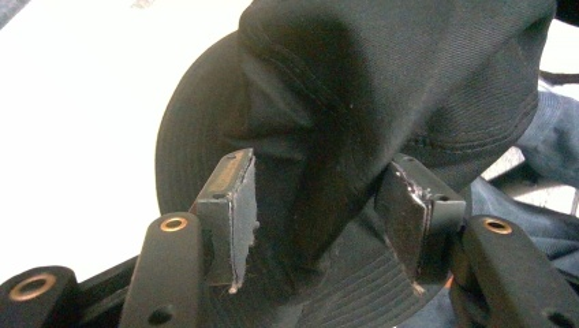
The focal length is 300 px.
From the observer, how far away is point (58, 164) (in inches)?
14.24

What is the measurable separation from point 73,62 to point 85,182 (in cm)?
17.0

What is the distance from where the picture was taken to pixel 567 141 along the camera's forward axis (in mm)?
392

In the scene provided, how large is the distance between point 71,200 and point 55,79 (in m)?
0.17

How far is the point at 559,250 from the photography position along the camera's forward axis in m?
0.41

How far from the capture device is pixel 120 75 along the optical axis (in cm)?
40.1

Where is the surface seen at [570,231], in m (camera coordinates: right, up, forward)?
(0.427, -0.103, 0.445)

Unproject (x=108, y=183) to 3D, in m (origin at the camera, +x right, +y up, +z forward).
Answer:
(-0.223, -0.025, 0.365)

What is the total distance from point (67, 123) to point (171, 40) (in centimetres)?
17.7

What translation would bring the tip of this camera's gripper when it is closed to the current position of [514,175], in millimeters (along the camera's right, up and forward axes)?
(441, -18, 473)

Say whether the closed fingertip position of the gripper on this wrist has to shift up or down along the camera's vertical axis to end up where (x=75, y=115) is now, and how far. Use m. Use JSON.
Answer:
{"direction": "up", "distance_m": 0.069}

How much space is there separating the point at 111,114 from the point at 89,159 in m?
0.06

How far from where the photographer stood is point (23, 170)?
355 millimetres

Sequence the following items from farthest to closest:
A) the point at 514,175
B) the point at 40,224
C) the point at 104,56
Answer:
the point at 514,175 → the point at 104,56 → the point at 40,224

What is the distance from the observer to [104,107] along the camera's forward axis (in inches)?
15.27

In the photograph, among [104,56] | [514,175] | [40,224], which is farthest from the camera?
[514,175]

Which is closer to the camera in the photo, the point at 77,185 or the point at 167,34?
the point at 77,185

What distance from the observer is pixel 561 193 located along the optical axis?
106.4cm

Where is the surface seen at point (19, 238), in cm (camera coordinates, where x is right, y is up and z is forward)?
(-30.9, -8.6, 33.8)

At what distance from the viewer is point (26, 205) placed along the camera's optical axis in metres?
0.35

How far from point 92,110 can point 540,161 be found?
0.63m

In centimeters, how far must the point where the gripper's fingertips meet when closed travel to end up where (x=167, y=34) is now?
41.1

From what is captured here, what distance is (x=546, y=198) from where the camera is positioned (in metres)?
1.05

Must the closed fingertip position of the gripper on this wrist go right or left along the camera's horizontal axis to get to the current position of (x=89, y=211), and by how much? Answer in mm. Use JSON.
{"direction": "left", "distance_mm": 251}

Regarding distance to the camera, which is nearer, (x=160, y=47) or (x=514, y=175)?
(x=160, y=47)

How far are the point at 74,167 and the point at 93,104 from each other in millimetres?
86

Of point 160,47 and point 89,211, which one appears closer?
point 89,211
